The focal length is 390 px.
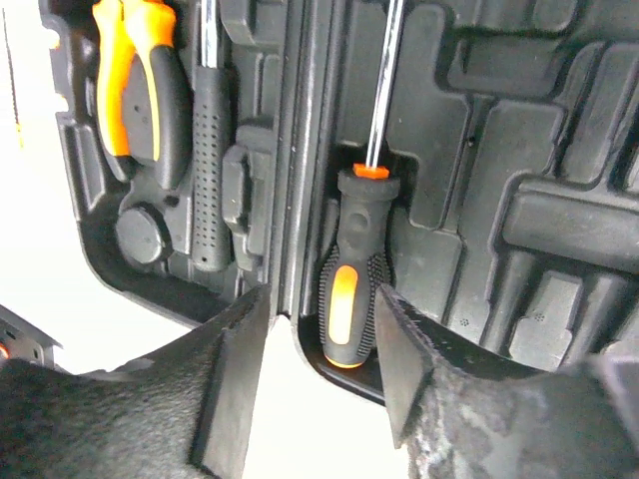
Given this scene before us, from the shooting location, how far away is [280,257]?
7.12 inches

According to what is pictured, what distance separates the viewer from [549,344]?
149 millimetres

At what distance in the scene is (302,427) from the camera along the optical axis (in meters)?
0.258

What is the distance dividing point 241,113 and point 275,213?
55mm

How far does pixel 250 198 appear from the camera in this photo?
19.1 centimetres

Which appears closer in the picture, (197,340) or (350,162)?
(197,340)

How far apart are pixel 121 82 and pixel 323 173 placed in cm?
12.5

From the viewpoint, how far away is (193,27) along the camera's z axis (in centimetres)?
18.2

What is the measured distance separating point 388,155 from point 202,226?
0.351 ft

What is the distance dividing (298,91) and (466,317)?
11.4cm

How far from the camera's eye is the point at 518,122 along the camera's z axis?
0.429 feet

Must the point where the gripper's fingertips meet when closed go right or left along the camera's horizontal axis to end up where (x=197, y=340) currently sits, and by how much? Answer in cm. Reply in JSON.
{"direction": "left", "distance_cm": 2.8}

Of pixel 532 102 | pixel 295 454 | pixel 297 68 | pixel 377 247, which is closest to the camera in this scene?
pixel 532 102

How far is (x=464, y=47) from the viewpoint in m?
0.143

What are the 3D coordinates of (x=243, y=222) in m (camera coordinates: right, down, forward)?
(-0.040, -0.011, 0.195)

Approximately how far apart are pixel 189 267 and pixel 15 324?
24.7cm

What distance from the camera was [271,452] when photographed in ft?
0.914

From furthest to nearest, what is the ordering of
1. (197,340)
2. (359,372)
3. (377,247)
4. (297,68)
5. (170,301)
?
(170,301), (359,372), (377,247), (297,68), (197,340)

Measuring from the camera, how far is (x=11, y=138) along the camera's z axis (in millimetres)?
289

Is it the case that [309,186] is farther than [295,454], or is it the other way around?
[295,454]

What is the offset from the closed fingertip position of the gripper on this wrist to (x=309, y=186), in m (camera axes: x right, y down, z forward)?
(-0.005, -0.043, 0.015)

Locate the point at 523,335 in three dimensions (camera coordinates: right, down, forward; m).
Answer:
(0.079, 0.036, 0.153)

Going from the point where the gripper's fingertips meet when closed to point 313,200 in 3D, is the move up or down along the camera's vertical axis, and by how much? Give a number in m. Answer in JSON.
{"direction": "up", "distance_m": 0.037}

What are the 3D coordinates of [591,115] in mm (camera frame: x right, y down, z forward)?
(86, -41, 123)

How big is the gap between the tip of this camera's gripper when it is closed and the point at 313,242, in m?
0.032

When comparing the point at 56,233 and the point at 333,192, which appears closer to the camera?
the point at 333,192

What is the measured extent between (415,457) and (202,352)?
48mm
